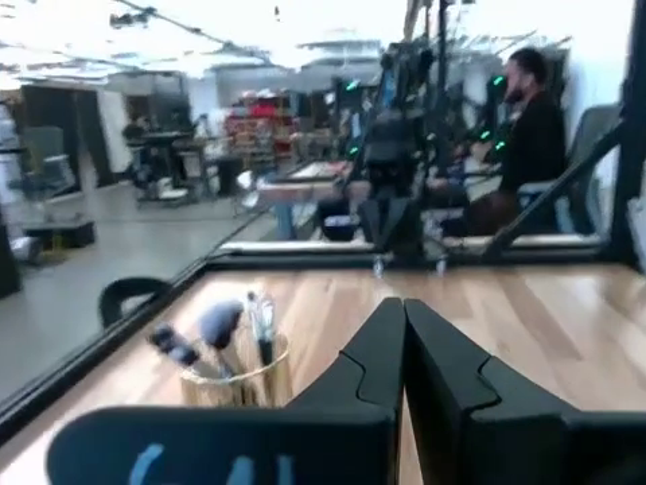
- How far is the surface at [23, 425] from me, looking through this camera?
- 41.1 cm
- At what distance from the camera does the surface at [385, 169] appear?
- 51.9 cm
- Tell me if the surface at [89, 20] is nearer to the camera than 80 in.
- no
